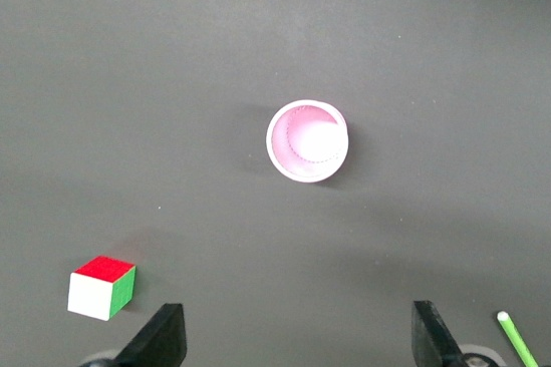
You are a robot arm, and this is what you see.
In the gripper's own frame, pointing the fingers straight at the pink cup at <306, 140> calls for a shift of 0.014 metres to the left and 0.084 metres up.
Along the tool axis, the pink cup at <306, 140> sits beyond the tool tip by 0.364 metres.
